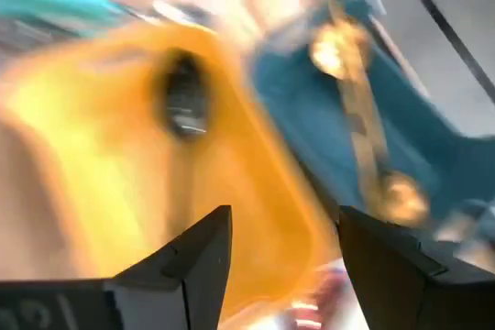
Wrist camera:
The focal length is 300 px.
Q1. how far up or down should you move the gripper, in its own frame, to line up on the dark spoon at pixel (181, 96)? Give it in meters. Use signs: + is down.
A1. -0.024

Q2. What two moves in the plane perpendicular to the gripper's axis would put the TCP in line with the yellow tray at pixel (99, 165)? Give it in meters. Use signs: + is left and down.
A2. (+0.147, +0.033)

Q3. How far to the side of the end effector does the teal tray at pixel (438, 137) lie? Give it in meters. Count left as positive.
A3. -0.152

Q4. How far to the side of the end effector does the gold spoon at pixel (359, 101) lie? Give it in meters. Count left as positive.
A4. -0.087

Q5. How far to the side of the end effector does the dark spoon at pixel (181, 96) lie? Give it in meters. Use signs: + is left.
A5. +0.072

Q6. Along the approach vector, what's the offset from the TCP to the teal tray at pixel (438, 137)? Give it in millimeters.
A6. 166

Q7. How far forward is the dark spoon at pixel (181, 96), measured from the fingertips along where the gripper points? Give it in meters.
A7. 0.140

